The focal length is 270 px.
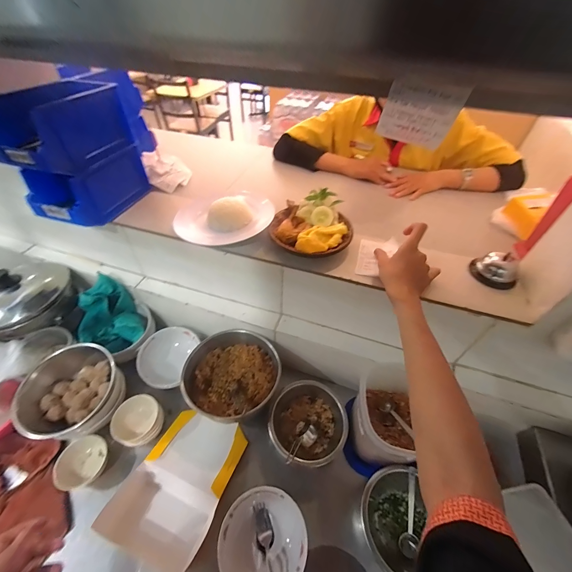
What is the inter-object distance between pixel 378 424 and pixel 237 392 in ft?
1.081

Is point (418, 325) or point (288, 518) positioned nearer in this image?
point (418, 325)

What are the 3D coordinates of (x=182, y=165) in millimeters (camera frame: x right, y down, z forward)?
(-316, -369, 828)

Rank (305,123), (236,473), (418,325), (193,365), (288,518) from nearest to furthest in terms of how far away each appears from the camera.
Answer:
(418,325), (288,518), (236,473), (193,365), (305,123)

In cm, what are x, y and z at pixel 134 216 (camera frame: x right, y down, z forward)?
(-36.5, -16.7, 65.4)

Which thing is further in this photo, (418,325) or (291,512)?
(291,512)

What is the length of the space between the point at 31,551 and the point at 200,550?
0.242 metres

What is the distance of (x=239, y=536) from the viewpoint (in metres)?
0.497

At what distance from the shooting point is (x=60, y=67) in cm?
57.9

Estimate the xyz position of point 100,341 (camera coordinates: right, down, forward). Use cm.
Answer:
(-50.1, 15.1, 73.1)

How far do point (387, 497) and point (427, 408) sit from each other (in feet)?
1.205

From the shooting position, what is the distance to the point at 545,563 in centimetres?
45.5

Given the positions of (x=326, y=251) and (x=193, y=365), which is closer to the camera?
(x=326, y=251)

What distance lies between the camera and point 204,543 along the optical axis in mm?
471

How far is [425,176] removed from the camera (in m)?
0.776

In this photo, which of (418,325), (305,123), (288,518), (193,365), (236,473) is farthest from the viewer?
(305,123)

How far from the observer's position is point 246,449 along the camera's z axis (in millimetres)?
616

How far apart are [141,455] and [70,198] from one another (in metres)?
0.582

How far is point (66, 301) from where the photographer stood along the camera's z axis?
752mm

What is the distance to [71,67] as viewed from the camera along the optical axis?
0.596 m

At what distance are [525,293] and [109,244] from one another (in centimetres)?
127.2

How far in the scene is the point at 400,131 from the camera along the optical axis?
33.1cm

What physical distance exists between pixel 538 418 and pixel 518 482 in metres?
0.140
